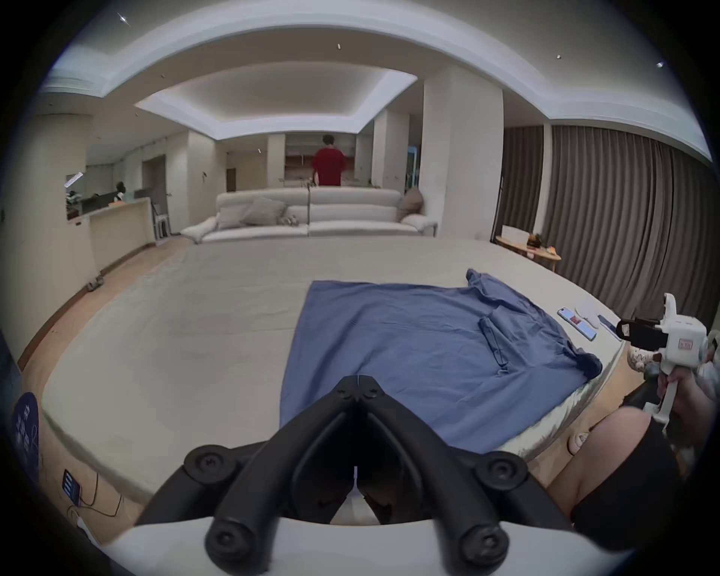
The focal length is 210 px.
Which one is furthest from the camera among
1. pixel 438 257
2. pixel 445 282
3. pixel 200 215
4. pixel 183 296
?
pixel 200 215

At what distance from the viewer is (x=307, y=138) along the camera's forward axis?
181.15 inches

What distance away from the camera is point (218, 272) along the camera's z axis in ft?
2.028

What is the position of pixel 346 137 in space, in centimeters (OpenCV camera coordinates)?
(-38.4, -415.2, 485.3)

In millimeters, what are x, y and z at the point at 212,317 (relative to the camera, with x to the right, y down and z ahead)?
(-328, 63, 396)

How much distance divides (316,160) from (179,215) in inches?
125.99

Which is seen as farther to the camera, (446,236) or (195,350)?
(446,236)

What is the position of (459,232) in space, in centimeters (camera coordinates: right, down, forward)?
(109.4, -62.4, 213.2)

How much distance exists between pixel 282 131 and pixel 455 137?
4.576 m

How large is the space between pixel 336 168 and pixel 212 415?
11.549 feet

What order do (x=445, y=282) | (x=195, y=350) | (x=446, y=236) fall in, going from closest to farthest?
1. (x=195, y=350)
2. (x=445, y=282)
3. (x=446, y=236)

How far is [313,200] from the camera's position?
7.587 ft

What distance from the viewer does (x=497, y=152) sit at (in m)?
1.771

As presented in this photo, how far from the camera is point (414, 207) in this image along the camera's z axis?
91.14 inches

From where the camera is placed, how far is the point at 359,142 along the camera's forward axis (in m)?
4.876

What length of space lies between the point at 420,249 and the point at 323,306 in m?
0.664

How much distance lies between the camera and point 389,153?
131.23 inches

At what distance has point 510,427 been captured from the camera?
20.2cm

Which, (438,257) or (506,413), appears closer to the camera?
(506,413)

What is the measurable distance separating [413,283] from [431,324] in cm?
19.7

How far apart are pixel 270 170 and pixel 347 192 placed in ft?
12.163

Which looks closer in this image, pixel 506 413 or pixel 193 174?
pixel 506 413

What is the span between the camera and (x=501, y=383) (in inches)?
10.55
